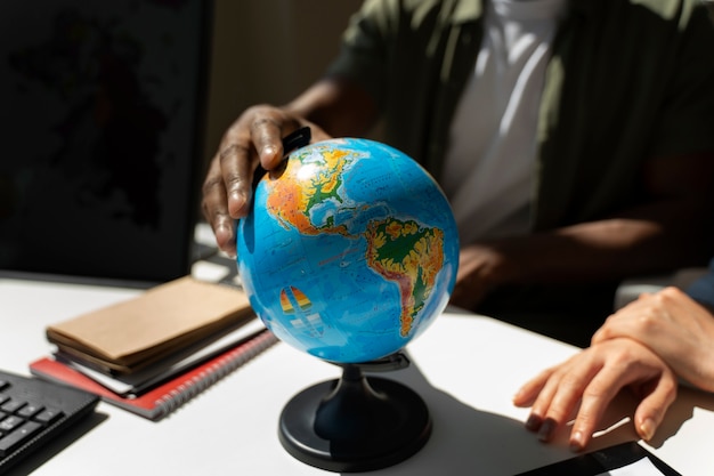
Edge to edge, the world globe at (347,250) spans thirteen centimetres.
